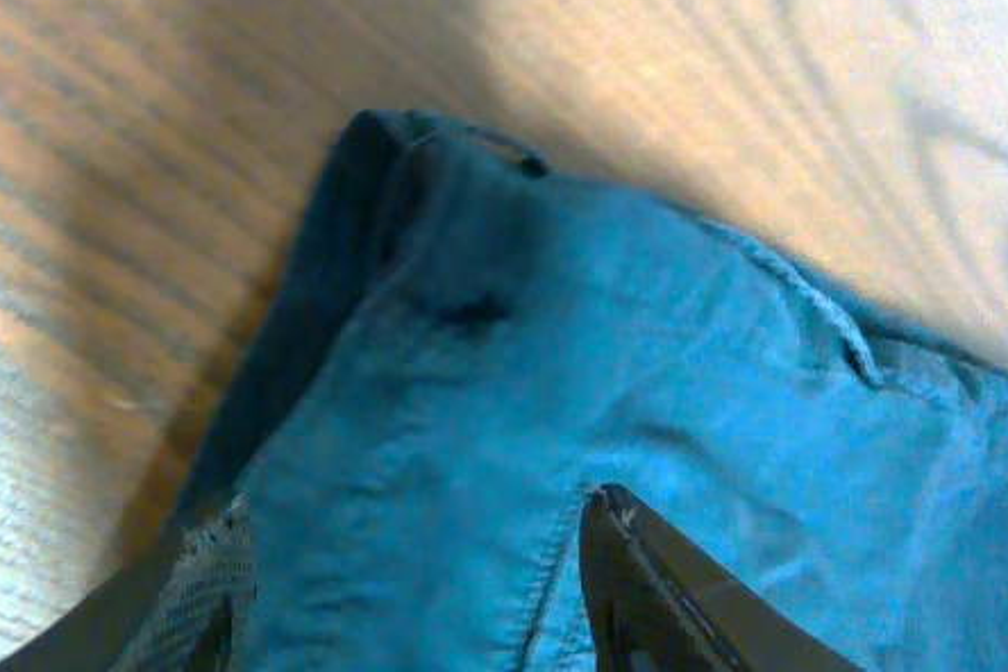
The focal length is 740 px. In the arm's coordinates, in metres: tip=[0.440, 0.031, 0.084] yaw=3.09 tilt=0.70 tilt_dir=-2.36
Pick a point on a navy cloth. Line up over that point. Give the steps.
Navy cloth: at (536, 341)
Going straight down, the gripper lands at: (227, 419)
Gap right in the image ~ 0.081 m
Gap up in the image ~ 0.018 m
Image right, in the arm's axes = (cos(yaw), sin(yaw)) = (cos(3.09), sin(3.09)) = (-0.999, 0.052)
Image up, in the arm's axes = (-sin(yaw), cos(yaw)) = (-0.052, -0.999)
Move = gap right * image right + gap up * image up = 0.081 * (-0.999, 0.052) + 0.018 * (-0.052, -0.999) = (-0.082, -0.014) m
Target = tip + move = (0.440, 0.031) + (-0.082, -0.014) = (0.358, 0.017) m
Length of the move = sqrt((-0.082)**2 + (-0.014)**2) = 0.083 m
Lined up to begin with (within 0.02 m)? 0.083 >= 0.02, so no
